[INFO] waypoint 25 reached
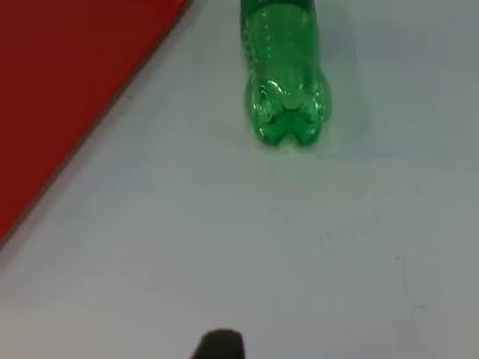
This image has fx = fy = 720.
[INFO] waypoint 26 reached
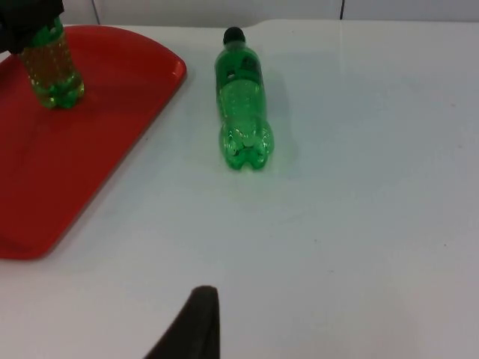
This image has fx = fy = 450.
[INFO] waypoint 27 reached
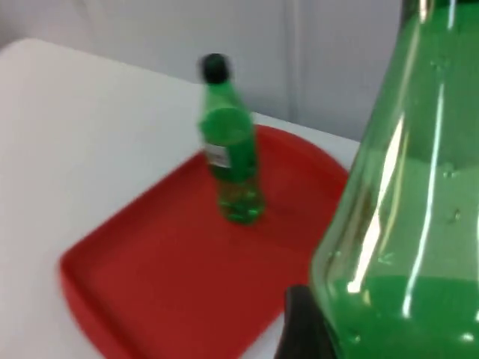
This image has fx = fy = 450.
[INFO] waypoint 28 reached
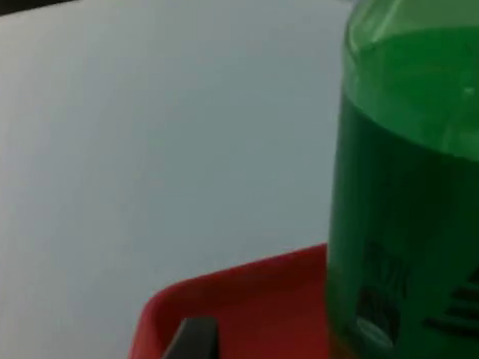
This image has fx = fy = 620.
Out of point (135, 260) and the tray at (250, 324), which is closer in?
the tray at (250, 324)
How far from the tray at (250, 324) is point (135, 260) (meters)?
0.076m
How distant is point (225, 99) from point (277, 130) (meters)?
0.064m
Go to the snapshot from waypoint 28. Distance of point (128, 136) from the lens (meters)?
0.429m
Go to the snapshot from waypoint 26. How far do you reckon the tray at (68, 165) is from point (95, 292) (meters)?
0.174m
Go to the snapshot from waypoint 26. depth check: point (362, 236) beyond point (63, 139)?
nope
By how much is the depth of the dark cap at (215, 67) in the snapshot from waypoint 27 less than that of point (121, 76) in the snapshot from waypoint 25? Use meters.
0.128m
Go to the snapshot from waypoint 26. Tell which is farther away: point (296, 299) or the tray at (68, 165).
the tray at (68, 165)
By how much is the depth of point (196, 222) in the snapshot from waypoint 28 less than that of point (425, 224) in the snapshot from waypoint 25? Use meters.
0.116m
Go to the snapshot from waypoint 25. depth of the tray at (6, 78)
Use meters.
0.582m
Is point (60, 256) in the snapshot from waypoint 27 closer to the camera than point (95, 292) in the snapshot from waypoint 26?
nope
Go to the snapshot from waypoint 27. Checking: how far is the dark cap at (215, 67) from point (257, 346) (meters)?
0.299m
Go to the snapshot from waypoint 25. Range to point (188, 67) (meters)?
0.576m
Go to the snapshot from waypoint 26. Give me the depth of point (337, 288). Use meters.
0.414m
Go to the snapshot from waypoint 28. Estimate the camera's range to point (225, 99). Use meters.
0.478m
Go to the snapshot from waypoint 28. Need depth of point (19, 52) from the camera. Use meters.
0.561m
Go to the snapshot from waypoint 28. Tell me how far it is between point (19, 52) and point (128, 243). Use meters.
0.309m
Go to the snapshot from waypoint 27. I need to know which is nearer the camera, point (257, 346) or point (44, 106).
point (257, 346)
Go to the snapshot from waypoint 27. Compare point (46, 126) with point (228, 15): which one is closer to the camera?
point (228, 15)
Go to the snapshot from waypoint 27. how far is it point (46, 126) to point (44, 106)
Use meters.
0.061m
